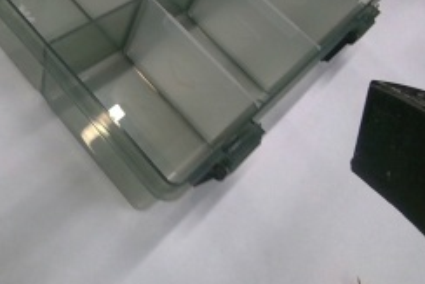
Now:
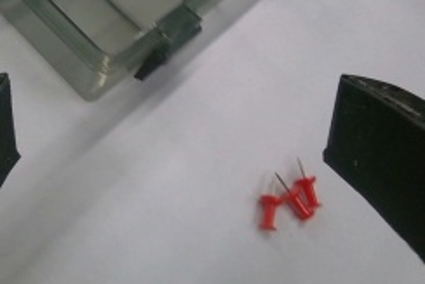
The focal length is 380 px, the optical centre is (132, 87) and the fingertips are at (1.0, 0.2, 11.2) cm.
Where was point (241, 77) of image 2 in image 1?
[294, 178]
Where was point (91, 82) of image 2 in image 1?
[146, 199]
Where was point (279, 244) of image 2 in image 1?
out of view
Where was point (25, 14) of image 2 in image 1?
[68, 106]
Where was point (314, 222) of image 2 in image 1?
out of view
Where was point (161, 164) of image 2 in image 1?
[214, 283]
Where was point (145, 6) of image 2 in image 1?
[199, 103]
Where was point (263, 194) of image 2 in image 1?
out of view
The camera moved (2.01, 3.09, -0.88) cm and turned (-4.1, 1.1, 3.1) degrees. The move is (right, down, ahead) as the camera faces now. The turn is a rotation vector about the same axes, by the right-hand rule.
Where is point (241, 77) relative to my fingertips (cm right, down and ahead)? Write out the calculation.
Match in image 1: (294, 178)
Lens distortion: small
Corrected for the turn = (294, 178) rotated by (4.1, -1.1, -3.1) degrees = (287, 141)
Shift in y = 141 - 77 = 64 px
Pixels from centre = 141 - 87 = 54 px
Depth = (focal length * move down - pixels from centre * move ahead) / shift = (380 * 3.09 - 54 * (-0.88)) / 64 = (1174.2 - (-47.52)) / 64 = 1221.72 / 64 = 19.1 cm
Right of the camera = (x - centre x) * depth / focal length = (241 - 132) * 19.1 / 380 = 5.5 cm
Down from the camera = (y - centre y) * depth / focal length = (77 - 87) * 19.1 / 380 = -0.5 cm
From the fingertips = (right, down, depth) - fingertips = (5.5, -0.5, 19.1) - (1.0, 0.2, 11.2) = (4.5, -0.7, 7.9) cm
Would the fingertips close on that exact spot? no
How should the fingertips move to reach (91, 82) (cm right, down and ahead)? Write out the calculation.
Match in image 1: (146, 199)
Lens distortion: small
Corrected for the turn = (146, 199) rotated by (4.1, -1.1, -3.1) degrees = (144, 169)
Shift in y = 169 - 82 = 87 px
Pixels from centre = 169 - 87 = 82 px
Depth = (focal length * move down - pixels from centre * move ahead) / shift = (380 * 3.09 - 82 * (-0.88)) / 87 = (1174.2 - (-72.16)) / 87 = 1246.36 / 87 = 14.3 cm
Right of the camera = (x - centre x) * depth / focal length = (91 - 132) * 14.3 / 380 = -1.5 cm
Down from the camera = (y - centre y) * depth / focal length = (82 - 87) * 14.3 / 380 = -0.2 cm
From the fingertips = (right, down, depth) - fingertips = (-1.5, -0.2, 14.3) - (1.0, 0.2, 11.2) = (-2.5, -0.4, 3.1) cm
Would the fingertips close on that exact spot? no
